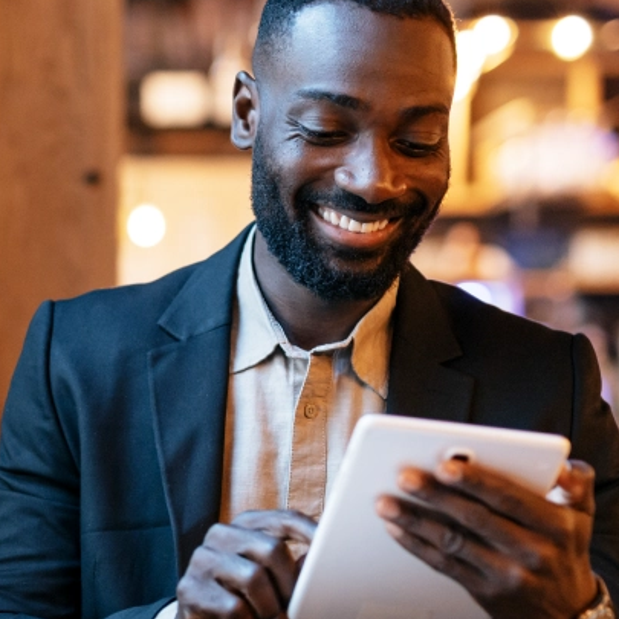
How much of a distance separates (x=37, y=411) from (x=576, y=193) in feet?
15.4

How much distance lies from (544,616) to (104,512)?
1.74 feet

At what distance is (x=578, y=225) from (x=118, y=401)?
15.9 ft

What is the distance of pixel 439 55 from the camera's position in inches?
62.2

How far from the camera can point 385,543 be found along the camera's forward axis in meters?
1.14

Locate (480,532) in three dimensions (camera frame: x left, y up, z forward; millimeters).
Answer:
(-119, -155, 1128)

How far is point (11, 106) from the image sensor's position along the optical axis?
10.0 ft

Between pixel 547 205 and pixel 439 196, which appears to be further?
pixel 547 205

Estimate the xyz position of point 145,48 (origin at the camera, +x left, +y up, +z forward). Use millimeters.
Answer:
(610, 974, 6090)

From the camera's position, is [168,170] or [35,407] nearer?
[35,407]

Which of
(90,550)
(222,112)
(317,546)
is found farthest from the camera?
(222,112)

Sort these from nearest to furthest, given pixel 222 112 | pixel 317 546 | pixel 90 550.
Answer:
pixel 317 546 → pixel 90 550 → pixel 222 112

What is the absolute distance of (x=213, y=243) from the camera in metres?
6.48

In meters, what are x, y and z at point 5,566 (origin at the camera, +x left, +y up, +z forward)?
(0.30, -0.25, 1.59)

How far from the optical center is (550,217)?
626 cm

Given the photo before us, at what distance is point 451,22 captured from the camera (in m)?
1.65

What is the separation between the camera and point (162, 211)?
6503 mm

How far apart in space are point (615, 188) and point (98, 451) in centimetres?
486

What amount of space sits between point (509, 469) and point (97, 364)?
669 mm

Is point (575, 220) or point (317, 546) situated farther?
point (575, 220)

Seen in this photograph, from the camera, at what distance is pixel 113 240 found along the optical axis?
3.06 meters

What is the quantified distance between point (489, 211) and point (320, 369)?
4.71m

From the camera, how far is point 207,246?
6520mm
